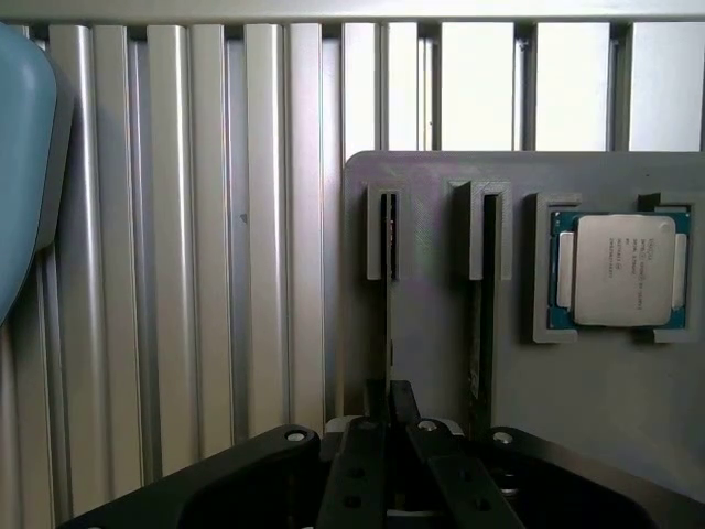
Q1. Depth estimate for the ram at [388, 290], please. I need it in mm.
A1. 155 millimetres

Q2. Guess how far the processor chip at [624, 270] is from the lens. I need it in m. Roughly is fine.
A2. 0.16 metres

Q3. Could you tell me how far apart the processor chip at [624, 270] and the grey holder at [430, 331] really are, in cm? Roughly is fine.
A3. 8 centimetres

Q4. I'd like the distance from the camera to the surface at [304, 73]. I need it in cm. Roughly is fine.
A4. 18 centimetres

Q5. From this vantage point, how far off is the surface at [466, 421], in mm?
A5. 180 millimetres

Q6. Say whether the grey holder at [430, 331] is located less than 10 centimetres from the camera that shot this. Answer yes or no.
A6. No

